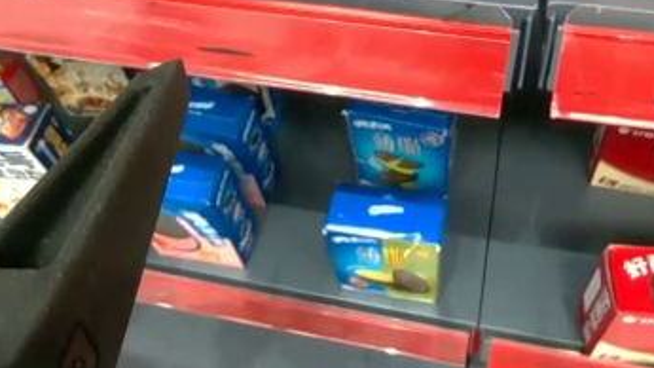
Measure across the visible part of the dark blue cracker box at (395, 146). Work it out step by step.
Physical size ≈ 9.7 cm
Edge pixels: (351, 141), (451, 154)
Size in the image = √((451 - 351)² + (154 - 141)²) = 101 px
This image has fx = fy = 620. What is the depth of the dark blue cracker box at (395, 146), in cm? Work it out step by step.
Depth = focal length × physical size / size in the image = 620 × 9.7 / 101 = 59.5 cm
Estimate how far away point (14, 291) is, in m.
0.072
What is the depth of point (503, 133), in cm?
71.6
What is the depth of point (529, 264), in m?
0.621
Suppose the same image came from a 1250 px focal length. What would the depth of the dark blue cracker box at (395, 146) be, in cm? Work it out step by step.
Depth = focal length × physical size / size in the image = 1250 × 9.7 / 101 = 120.0 cm
